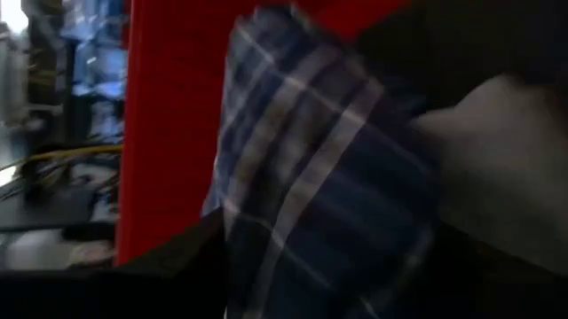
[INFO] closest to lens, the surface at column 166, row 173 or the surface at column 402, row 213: The surface at column 402, row 213
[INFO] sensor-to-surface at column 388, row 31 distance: 267 millimetres
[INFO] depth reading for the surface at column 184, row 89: 358 millimetres
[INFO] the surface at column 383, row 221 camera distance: 65 millimetres
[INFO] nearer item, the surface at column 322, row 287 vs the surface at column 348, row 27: The surface at column 322, row 287
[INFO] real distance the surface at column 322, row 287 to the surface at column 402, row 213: 25 millimetres
